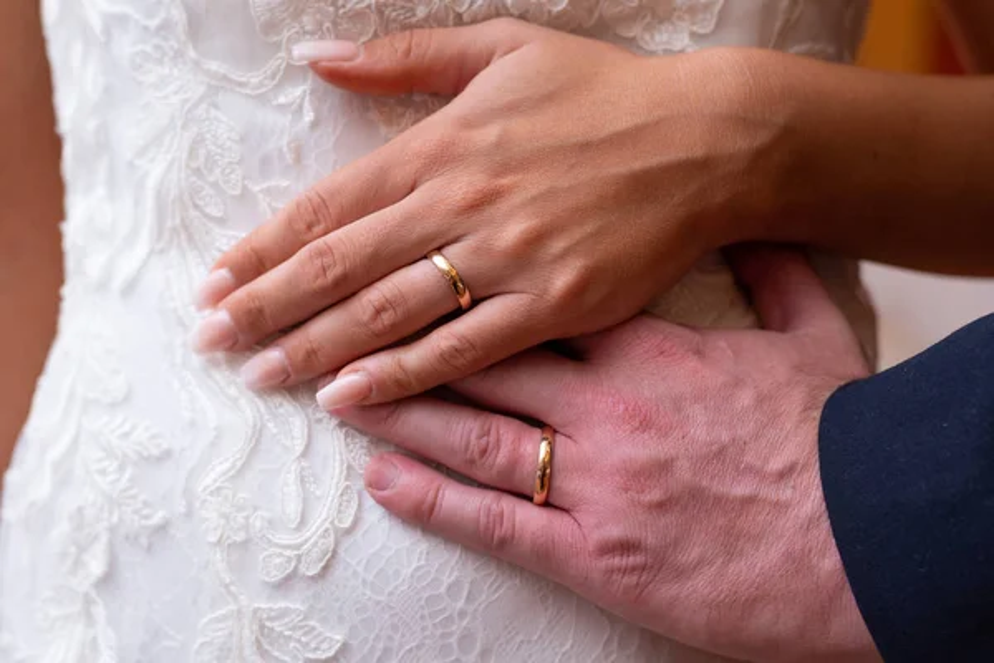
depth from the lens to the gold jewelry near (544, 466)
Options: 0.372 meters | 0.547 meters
0.372 meters
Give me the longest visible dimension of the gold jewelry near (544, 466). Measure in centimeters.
2.1 centimeters.
